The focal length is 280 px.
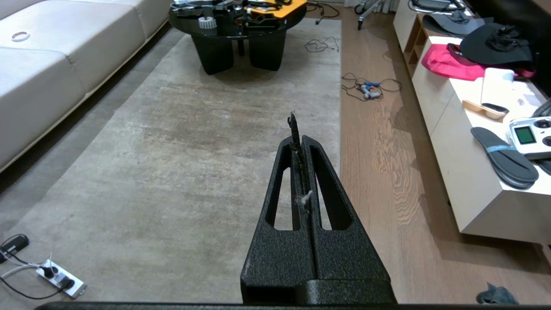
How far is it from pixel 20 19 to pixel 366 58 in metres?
2.418

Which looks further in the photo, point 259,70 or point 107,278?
point 259,70

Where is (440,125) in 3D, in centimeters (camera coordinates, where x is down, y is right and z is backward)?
(-16.7, 81.0, -135.6)

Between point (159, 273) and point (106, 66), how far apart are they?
4.566 ft

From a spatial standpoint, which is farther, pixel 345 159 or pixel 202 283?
pixel 345 159

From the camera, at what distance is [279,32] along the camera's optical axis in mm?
1727

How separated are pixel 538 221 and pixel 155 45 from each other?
2.696m

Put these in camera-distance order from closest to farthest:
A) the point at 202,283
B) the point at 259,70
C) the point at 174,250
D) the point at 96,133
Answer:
1. the point at 202,283
2. the point at 174,250
3. the point at 96,133
4. the point at 259,70

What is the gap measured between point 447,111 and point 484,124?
211 millimetres

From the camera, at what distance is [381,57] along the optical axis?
228.4cm

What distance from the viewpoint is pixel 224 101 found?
6.091 feet

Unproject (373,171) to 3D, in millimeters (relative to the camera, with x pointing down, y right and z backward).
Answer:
(65, 520, -1469)

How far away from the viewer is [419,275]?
110.5cm

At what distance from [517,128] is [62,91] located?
211.7cm

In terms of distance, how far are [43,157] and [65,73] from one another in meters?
0.471

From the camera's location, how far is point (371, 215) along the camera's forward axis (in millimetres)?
1289

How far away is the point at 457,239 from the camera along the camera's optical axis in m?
1.205

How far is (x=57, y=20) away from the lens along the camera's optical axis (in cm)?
174.5

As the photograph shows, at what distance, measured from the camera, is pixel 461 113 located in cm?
117.3

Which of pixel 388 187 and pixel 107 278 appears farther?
pixel 388 187

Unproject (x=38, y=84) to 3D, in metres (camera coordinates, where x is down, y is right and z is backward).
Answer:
(-0.369, -1.164, -1.369)

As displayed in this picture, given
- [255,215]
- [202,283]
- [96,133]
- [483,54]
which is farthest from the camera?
[96,133]

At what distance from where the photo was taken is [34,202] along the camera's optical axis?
132.0cm
